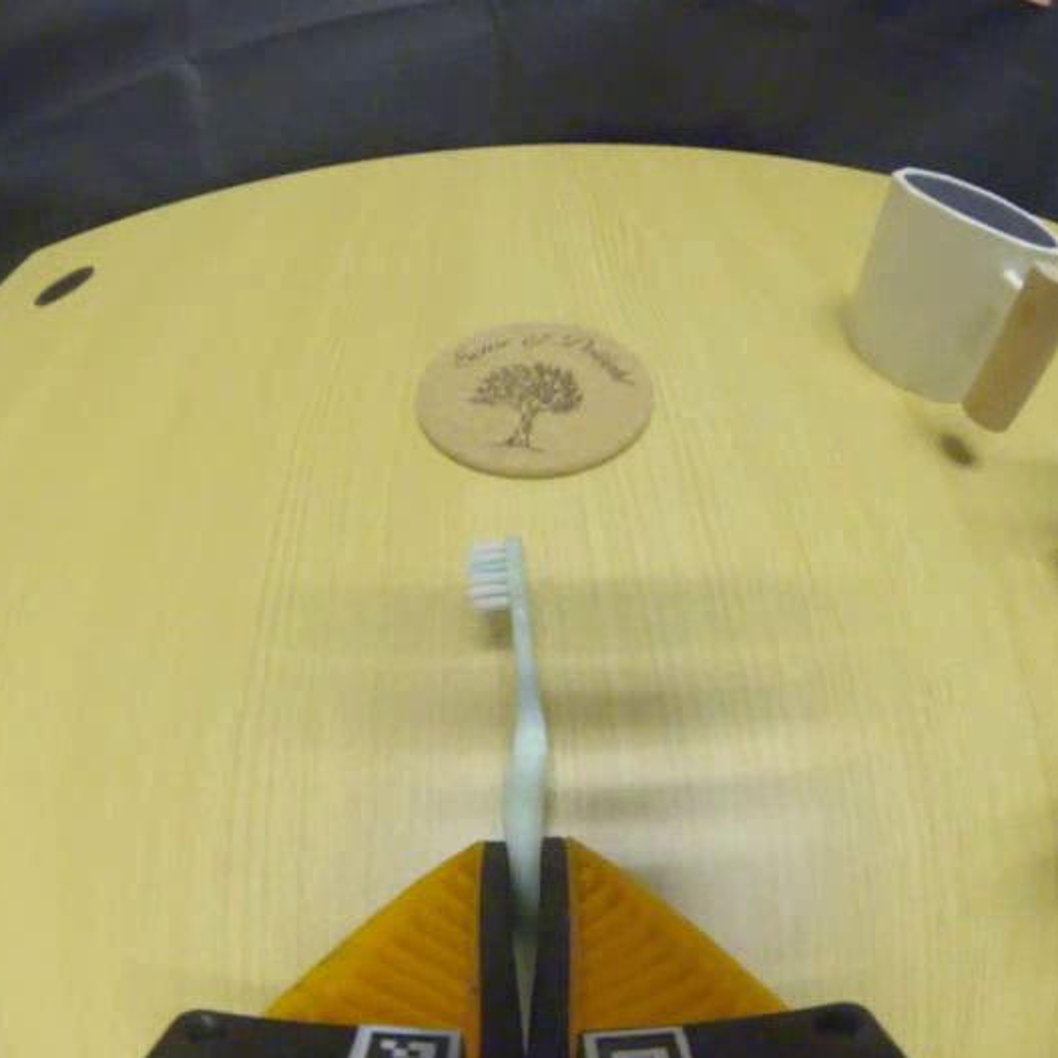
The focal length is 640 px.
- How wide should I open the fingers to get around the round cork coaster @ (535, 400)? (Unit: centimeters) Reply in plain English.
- From the image, the width of the round cork coaster @ (535, 400) is estimated at 9.9 cm.
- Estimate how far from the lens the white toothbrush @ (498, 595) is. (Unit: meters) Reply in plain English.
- Looking through the camera, the white toothbrush @ (498, 595) is about 0.183 m away.
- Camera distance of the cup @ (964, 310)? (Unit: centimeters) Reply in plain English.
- Seen from the camera, the cup @ (964, 310) lies at a depth of 20.7 cm.
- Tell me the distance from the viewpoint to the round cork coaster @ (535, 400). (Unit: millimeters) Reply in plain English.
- From where the picture was taken, the round cork coaster @ (535, 400) is about 253 mm away.
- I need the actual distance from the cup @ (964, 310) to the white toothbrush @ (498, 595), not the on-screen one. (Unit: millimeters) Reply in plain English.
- The white toothbrush @ (498, 595) lies at a distance from the cup @ (964, 310) of about 248 mm.
